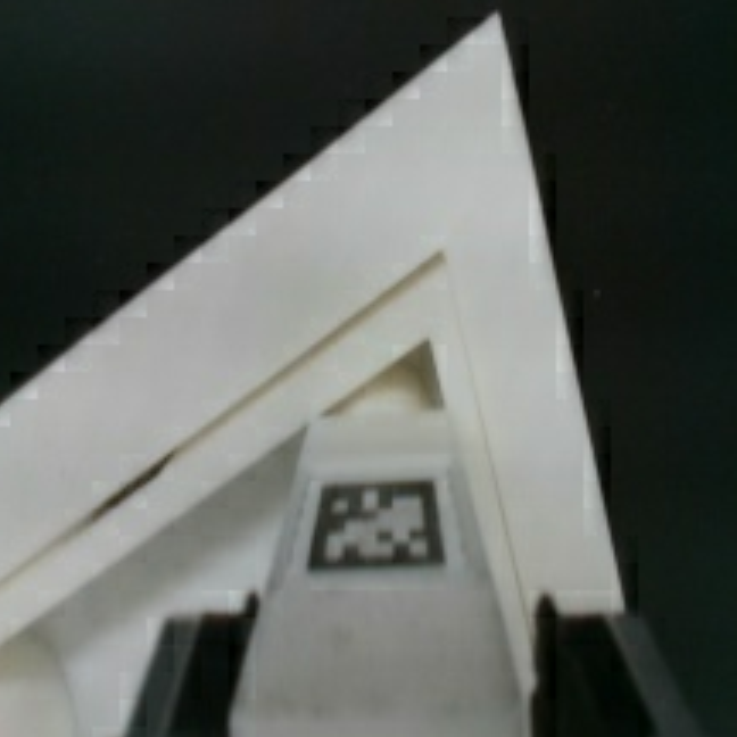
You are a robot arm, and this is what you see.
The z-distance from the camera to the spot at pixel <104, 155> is 14.1 cm.
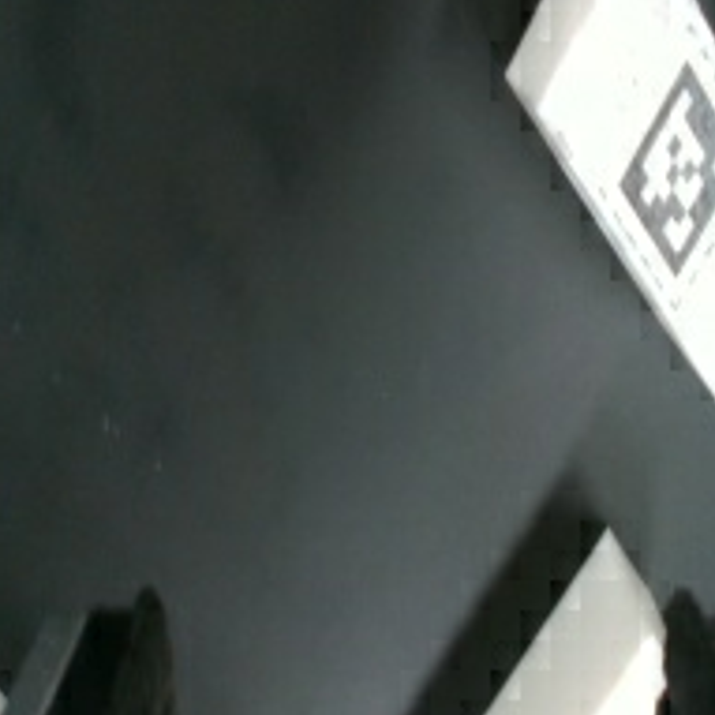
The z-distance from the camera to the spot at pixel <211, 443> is 17.5 cm.
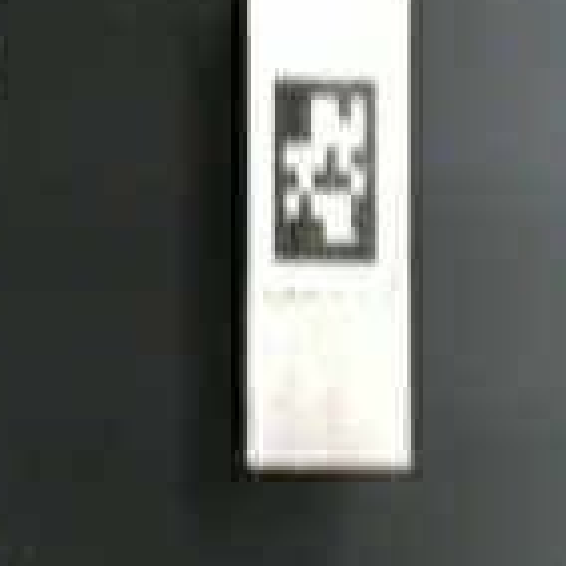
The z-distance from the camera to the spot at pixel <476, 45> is 15.0 cm.
